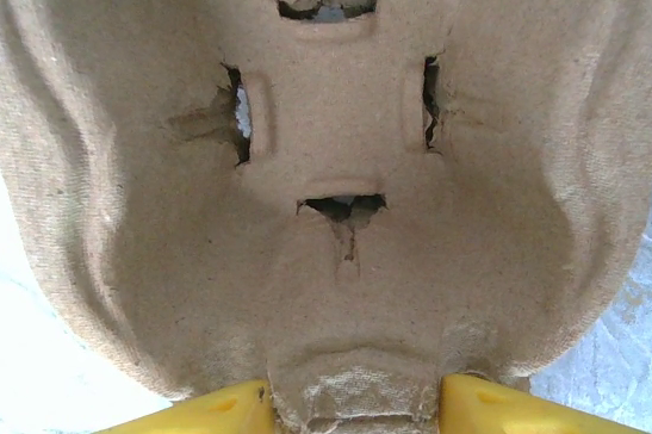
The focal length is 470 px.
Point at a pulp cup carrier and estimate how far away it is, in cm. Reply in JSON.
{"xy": [351, 166], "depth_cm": 11.4}
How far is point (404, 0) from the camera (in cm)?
9.9
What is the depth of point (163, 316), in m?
0.09
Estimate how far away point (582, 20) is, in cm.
7.2
